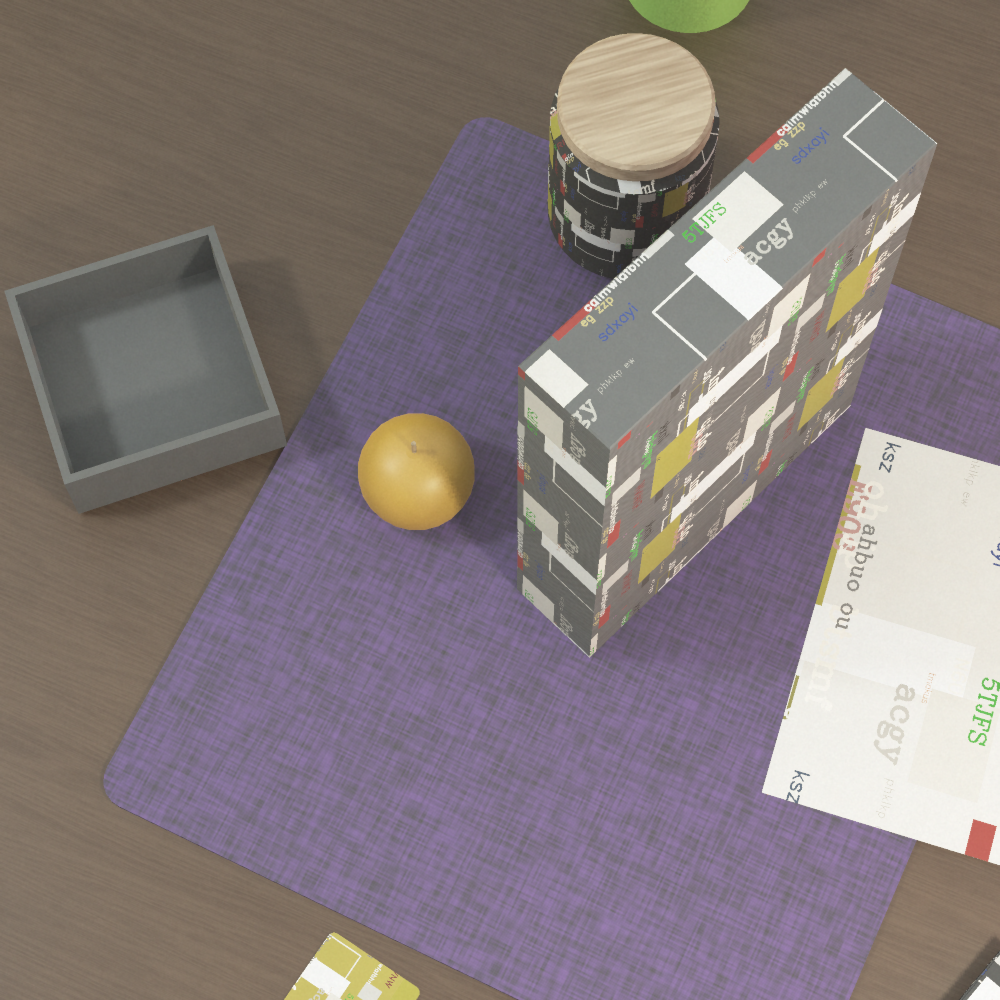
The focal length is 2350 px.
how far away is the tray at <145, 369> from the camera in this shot 127.3 cm
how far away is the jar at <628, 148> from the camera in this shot 118.4 cm
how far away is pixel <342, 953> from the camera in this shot 116.2 cm
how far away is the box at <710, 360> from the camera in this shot 97.3 cm
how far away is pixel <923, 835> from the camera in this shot 118.0 cm
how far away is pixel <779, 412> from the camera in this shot 114.3 cm
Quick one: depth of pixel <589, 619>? 116.1 cm
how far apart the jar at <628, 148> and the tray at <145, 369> 29.2 cm
